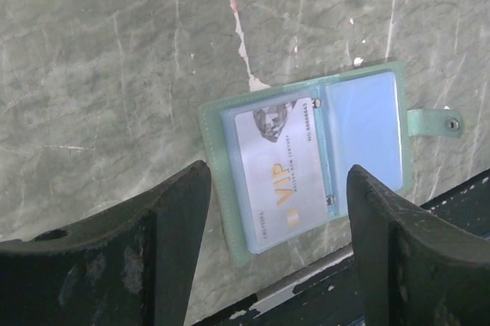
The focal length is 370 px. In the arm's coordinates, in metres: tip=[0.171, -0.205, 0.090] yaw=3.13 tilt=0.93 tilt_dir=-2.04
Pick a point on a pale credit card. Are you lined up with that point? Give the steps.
Pale credit card: pixel (274, 129)
Going straight down, the gripper lands at: (213, 143)
Error right in the image ≈ 0.036 m
Error up in the image ≈ 0.008 m
Image right, in the arm's axes = (cos(yaw), sin(yaw)) = (cos(3.13), sin(3.13)) = (-1.000, 0.012)
Image up, in the arm's axes = (-sin(yaw), cos(yaw)) = (-0.012, -1.000)
Move = error right × image right + error up × image up = 0.036 × (-1.000, 0.012) + 0.008 × (-0.012, -1.000) = (-0.036, -0.008) m
Target = tip + move = (0.171, -0.205) + (-0.036, -0.008) = (0.135, -0.213) m
Length of the move = √((-0.036)² + (-0.008)²) = 0.037 m
Lined up (within 0.02 m)? 0.037 ≥ 0.02, so no
